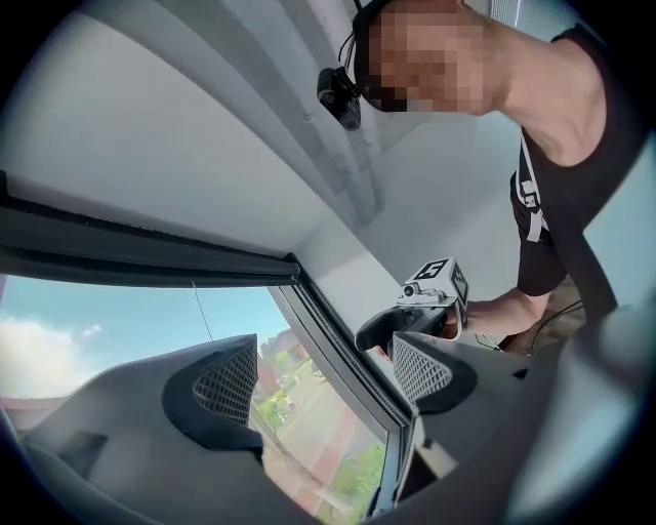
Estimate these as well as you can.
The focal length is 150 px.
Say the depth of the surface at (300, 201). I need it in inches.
The surface at (300, 201) is at a depth of 15.7 inches.

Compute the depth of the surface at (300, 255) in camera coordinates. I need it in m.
Relative to the camera, the surface at (300, 255) sits at a depth of 0.640 metres.

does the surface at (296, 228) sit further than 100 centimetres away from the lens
No

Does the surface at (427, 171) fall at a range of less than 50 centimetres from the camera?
No

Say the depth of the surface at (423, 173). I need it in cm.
Seen from the camera, the surface at (423, 173) lies at a depth of 129.8 centimetres.

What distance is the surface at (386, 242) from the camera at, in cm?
The surface at (386, 242) is at a depth of 141.8 centimetres.

